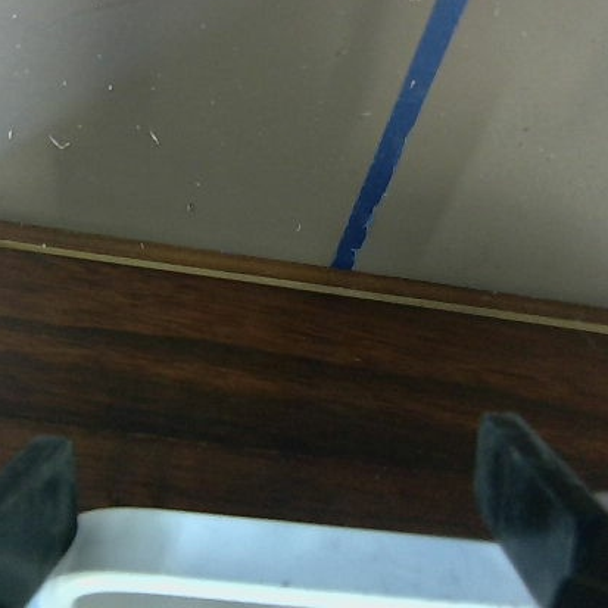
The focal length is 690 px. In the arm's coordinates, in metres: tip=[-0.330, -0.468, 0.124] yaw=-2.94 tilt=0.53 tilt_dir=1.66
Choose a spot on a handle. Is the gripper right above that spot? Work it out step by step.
Handle: at (283, 564)
Where the gripper would land: (277, 124)
Offset right in the image ≈ 0.003 m
Offset up in the image ≈ -0.008 m
Image right, in the arm's axes = (cos(yaw), sin(yaw)) = (cos(-2.94), sin(-2.94)) = (-0.980, -0.200)
Image up, in the arm's axes = (-sin(yaw), cos(yaw)) = (0.200, -0.980)
Move = offset right × image right + offset up × image up = 0.003 × (-0.980, -0.200) + (-0.008) × (0.200, -0.980) = (-0.005, 0.007) m
Target = tip + move = (-0.330, -0.468) + (-0.005, 0.007) = (-0.335, -0.461) m
Distance to move = √((-0.005)² + 0.007²) = 0.009 m
Lined up (within 0.02 m)? 0.009 < 0.02, so yes
